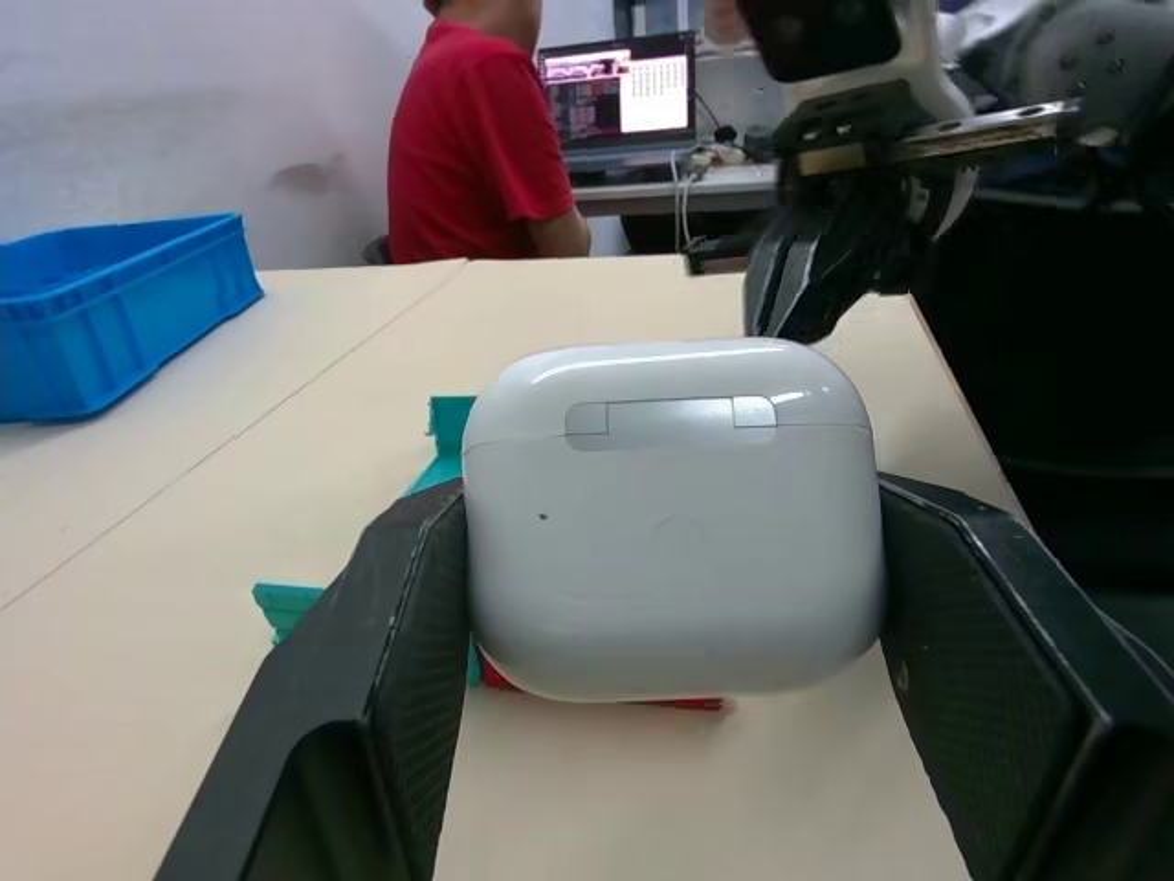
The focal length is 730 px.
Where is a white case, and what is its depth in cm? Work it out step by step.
Position in the image: (674, 500)
Edges: (468, 532), (878, 508)
Span in the image = √((878 − 468)² + (532 − 508)²) = 411 px
Actual span ≈ 5.0 cm
Depth = focal length × actual span / span in the image = 730 × 5.0 / 411 = 8.9 cm
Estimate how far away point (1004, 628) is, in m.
0.063
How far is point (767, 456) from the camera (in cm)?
8.6
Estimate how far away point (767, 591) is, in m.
0.083
